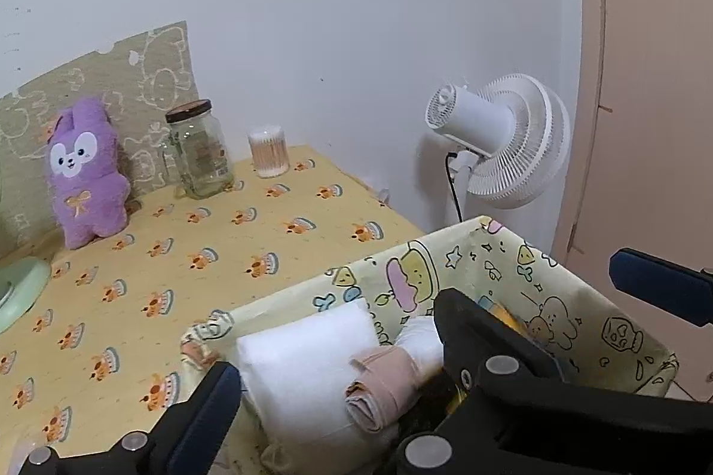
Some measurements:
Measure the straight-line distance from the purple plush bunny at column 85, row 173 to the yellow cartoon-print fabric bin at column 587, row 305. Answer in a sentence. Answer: The distance of the purple plush bunny from the yellow cartoon-print fabric bin is about 589 millimeters.
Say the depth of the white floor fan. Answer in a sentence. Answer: The estimated depth of the white floor fan from the camera is 635 millimeters.
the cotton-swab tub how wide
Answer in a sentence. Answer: The real-world width of the cotton-swab tub is close to 55 millimeters.
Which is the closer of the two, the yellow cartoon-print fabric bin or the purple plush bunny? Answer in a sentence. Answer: Between the yellow cartoon-print fabric bin and the purple plush bunny, the one more in the foreground is the yellow cartoon-print fabric bin.
